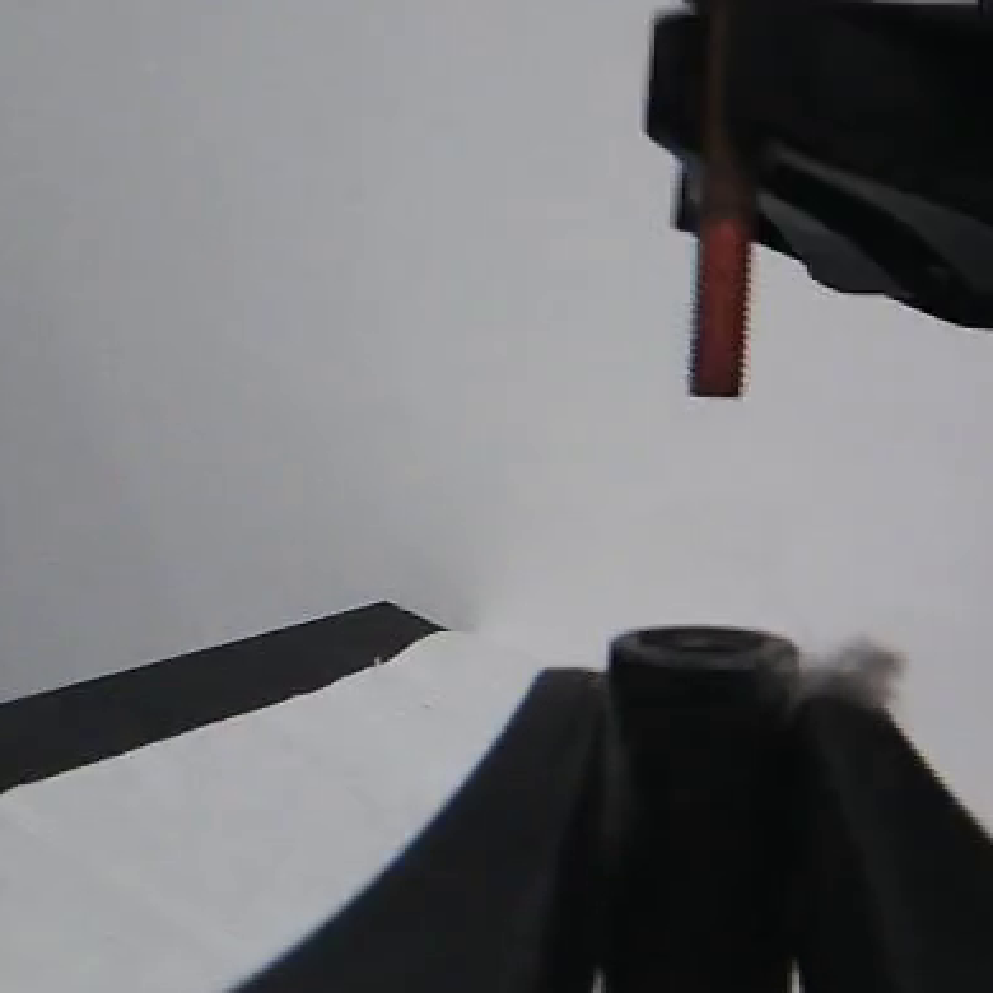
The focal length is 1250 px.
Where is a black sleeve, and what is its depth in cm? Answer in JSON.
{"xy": [698, 846], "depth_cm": 10.3}
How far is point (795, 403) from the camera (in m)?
0.743
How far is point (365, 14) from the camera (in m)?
0.853
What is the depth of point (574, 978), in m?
0.096
